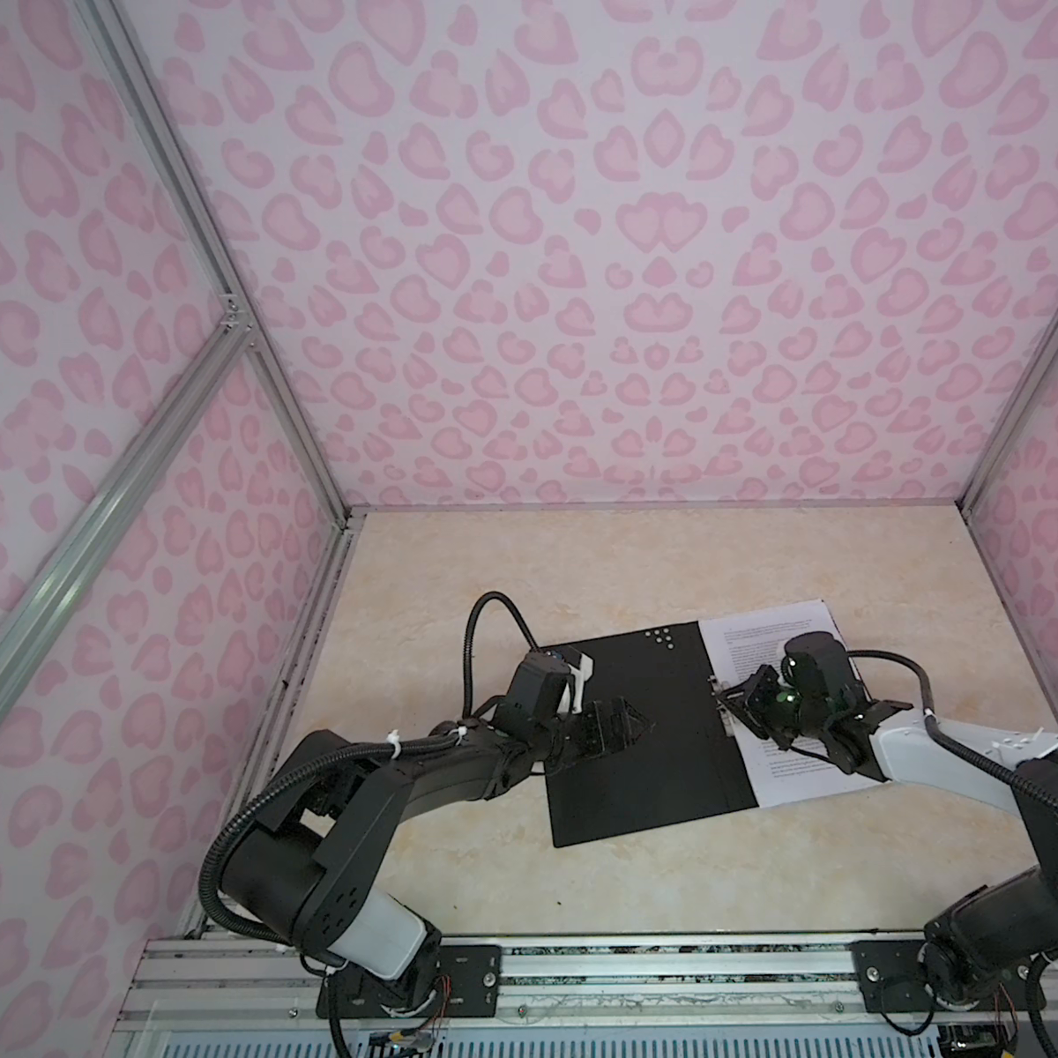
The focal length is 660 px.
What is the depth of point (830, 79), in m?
0.78
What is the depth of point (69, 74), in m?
0.69
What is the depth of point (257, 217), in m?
0.87
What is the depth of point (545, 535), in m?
1.20
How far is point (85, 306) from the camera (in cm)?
70.0
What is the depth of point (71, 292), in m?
0.69
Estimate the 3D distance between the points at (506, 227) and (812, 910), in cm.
96.8
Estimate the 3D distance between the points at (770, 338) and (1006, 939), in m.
0.81
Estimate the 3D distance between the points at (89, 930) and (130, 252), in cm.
74.6
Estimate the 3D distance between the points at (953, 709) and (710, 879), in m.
0.45
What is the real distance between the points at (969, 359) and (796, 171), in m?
0.42
